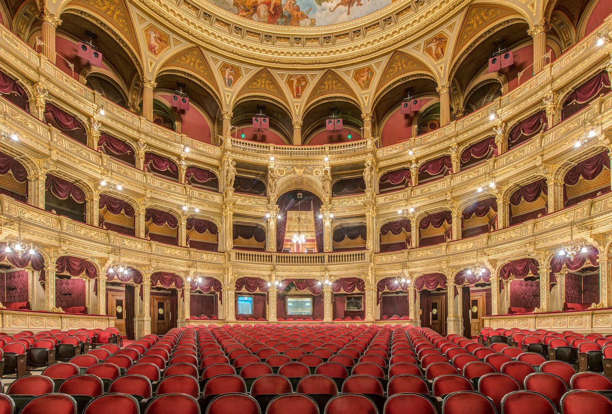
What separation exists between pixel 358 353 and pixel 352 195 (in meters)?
19.3

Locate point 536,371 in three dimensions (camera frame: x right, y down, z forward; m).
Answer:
(3.08, 2.20, 5.61)

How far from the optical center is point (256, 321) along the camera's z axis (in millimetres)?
23531

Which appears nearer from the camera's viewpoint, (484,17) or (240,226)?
(484,17)

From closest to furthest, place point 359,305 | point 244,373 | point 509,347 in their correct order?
point 244,373, point 509,347, point 359,305

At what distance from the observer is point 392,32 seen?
25594mm

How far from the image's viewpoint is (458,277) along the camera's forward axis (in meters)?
21.6

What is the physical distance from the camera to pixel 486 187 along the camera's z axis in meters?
20.7

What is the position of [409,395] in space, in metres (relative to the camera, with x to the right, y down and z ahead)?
(0.99, 1.80, 4.00)

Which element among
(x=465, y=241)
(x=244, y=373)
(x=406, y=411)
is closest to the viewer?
(x=406, y=411)

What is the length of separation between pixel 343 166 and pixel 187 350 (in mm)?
21320

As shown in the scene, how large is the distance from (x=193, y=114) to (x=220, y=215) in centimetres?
797

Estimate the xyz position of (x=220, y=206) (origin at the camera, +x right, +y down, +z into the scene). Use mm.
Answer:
(-5323, -59, 25984)

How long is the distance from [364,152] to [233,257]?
1031cm

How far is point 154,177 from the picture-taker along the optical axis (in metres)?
23.1

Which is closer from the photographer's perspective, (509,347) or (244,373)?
(244,373)

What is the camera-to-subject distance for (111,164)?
20.5 metres

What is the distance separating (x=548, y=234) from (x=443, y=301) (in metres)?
9.05

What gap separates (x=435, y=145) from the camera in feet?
81.0

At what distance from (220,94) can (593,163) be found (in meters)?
20.9

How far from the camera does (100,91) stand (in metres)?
25.0

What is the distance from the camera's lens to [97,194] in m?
19.7
